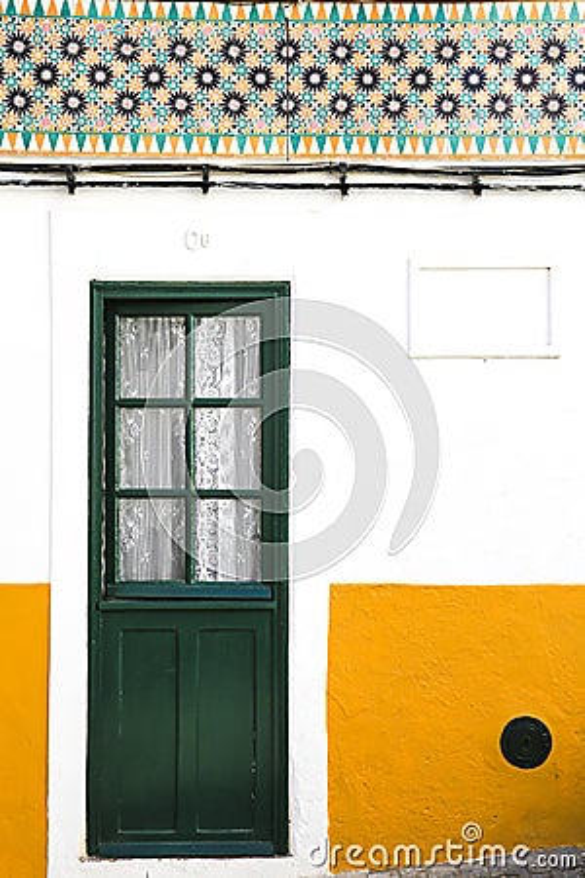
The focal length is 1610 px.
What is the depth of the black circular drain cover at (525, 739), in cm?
662.1
